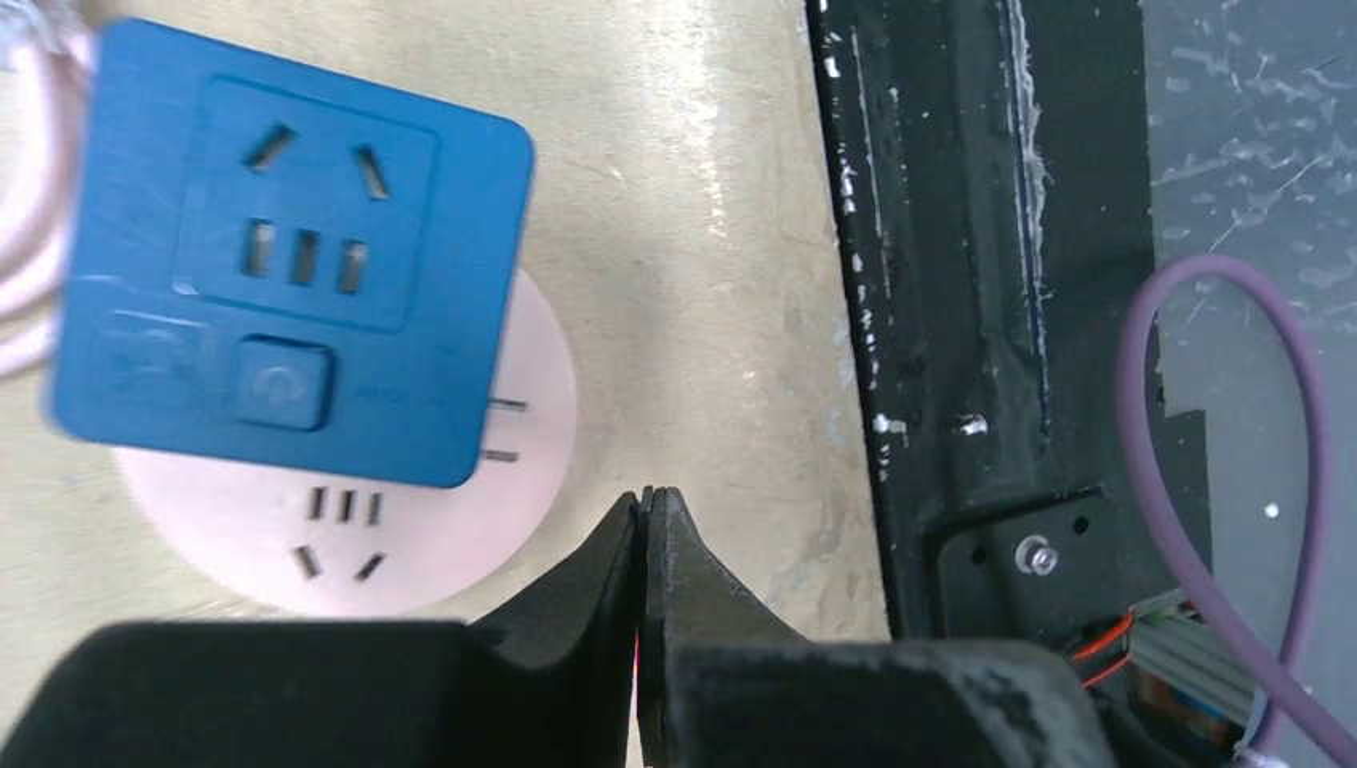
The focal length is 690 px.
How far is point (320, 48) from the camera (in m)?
0.172
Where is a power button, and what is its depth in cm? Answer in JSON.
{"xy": [280, 392], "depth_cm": 9.9}
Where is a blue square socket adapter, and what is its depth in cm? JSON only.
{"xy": [303, 199], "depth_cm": 9.7}
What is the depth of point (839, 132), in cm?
20.5
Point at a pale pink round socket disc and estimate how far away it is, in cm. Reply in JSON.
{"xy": [380, 559], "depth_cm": 16.4}
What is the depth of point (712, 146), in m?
0.199
